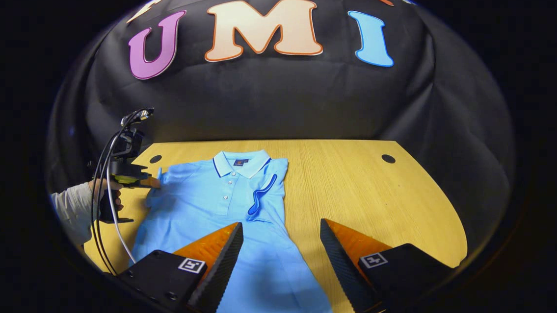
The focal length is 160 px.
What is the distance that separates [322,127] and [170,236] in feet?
1.912

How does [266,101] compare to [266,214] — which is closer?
[266,214]

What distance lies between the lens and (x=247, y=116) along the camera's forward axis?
0.507 metres

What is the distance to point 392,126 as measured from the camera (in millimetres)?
522

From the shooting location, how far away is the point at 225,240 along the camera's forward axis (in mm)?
101

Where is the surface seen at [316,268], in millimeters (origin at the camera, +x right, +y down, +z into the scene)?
(63, 213, 191)

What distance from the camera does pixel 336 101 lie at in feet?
1.528

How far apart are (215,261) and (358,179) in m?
0.399

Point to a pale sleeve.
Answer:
[71, 212]

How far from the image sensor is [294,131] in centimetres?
54.8

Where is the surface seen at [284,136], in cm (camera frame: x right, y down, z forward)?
(2.1, -8.3, 56.5)

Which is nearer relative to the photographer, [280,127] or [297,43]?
[297,43]

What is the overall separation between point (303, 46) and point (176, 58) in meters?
0.405

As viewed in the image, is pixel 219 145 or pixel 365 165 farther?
pixel 219 145

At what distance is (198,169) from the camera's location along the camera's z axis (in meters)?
0.422

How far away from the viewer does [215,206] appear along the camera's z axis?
12.10 inches

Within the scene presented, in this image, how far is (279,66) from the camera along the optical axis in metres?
0.390

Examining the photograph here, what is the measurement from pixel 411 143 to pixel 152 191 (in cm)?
108.7
